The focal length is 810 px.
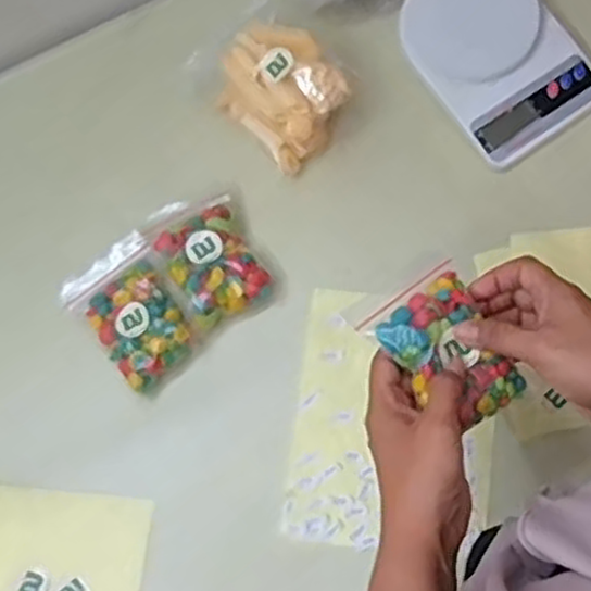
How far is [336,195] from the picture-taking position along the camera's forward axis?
0.72m

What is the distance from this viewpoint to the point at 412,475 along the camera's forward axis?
464 mm

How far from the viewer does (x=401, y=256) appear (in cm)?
70.4

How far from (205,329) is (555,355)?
1.102 ft

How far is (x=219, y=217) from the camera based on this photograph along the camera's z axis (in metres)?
0.72

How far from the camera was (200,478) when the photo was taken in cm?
68.8

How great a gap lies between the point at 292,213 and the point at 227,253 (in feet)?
0.22

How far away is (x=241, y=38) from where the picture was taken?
2.384ft

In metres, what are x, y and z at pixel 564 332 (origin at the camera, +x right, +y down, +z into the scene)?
(0.163, 0.023, 0.473)

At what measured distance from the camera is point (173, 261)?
0.71 meters

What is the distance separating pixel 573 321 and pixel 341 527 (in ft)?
0.93

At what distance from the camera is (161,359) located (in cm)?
69.1

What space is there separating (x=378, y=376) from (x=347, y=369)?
16.8cm

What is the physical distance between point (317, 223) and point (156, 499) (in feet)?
0.87

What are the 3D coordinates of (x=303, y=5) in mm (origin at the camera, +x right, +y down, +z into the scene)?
(11, -258, 755)

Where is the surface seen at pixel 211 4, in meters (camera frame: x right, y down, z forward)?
(-0.074, -0.272, 0.810)

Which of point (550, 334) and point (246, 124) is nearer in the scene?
point (550, 334)

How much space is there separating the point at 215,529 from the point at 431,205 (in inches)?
12.94

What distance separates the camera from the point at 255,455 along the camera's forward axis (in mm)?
687
